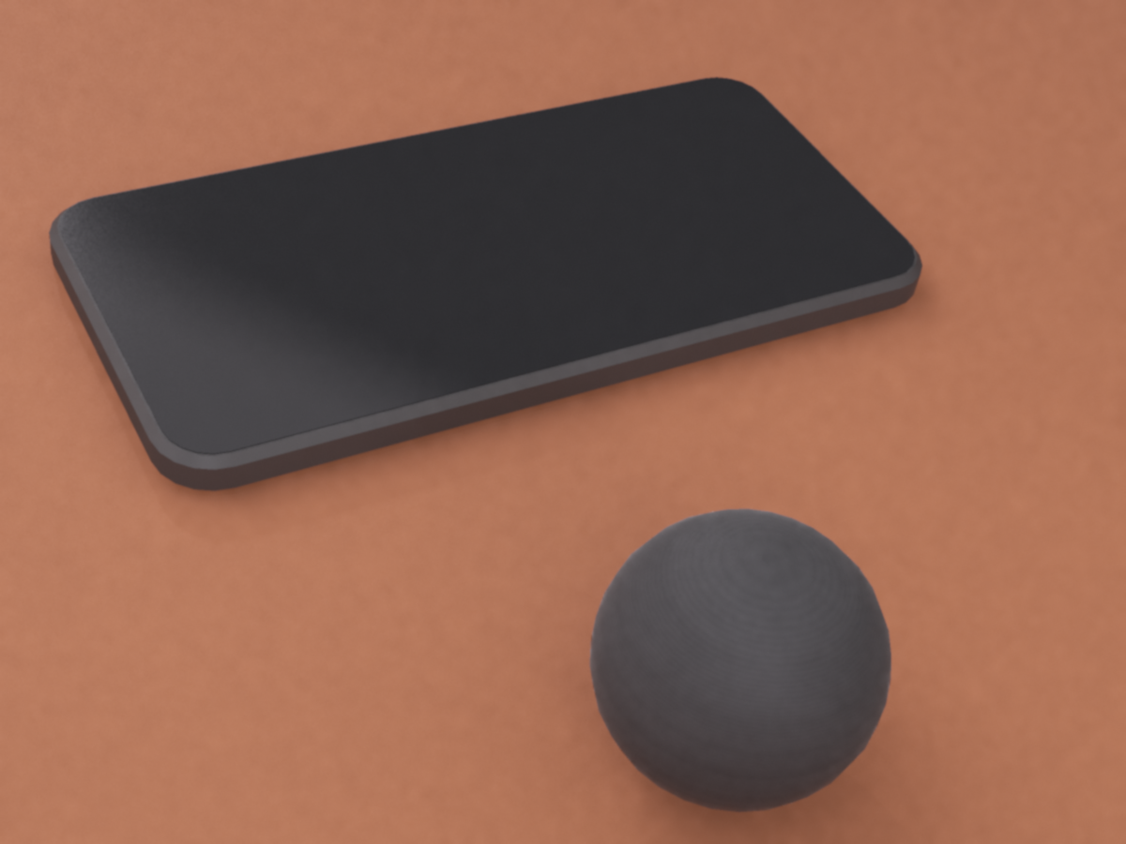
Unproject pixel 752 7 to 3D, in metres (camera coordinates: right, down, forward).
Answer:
(0.046, -0.101, 0.433)

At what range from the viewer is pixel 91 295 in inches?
12.38

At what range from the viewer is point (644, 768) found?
24.7 cm

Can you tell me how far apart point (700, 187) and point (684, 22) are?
0.08 m

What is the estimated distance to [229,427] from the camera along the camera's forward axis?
0.967 ft

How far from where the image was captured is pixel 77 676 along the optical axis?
26.5 cm

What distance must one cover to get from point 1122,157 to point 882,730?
0.605 feet

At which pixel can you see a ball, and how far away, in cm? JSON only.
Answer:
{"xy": [740, 660], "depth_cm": 23.4}

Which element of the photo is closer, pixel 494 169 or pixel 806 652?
pixel 806 652

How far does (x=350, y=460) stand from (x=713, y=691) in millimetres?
94

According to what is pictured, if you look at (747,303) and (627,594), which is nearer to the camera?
(627,594)

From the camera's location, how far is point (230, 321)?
31.4cm

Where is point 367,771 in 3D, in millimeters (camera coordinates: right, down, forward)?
(-28, 51, 259)

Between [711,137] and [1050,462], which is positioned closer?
[1050,462]

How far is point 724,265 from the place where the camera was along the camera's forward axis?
1.125 feet

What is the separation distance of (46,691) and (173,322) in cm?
7.6

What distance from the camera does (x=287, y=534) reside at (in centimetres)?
29.0

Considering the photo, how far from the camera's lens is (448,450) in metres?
0.31
